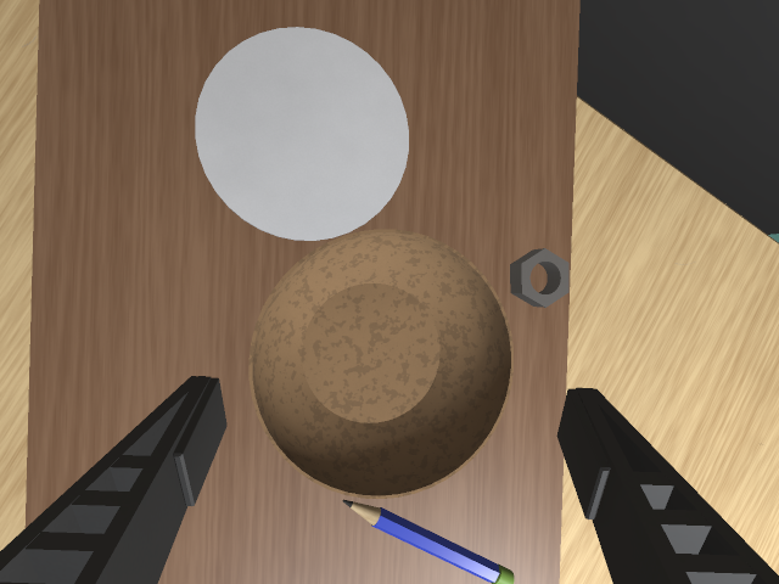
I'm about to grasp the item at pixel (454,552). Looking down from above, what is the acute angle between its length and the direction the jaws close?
28°
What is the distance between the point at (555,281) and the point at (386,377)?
9.9 cm
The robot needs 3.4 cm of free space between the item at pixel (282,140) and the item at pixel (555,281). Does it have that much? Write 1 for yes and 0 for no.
1
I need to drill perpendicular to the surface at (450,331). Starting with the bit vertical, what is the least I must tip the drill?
36°
